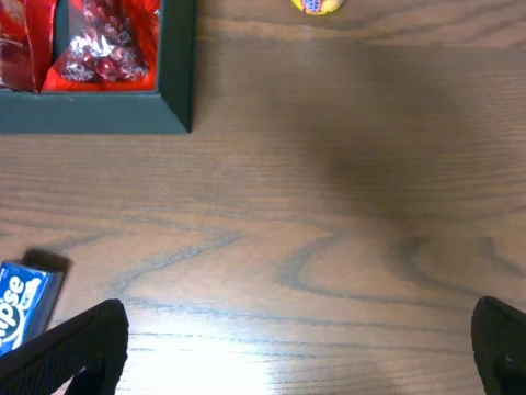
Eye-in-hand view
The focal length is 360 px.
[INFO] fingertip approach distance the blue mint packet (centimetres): 12.6
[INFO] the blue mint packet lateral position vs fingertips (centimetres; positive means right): -20.4
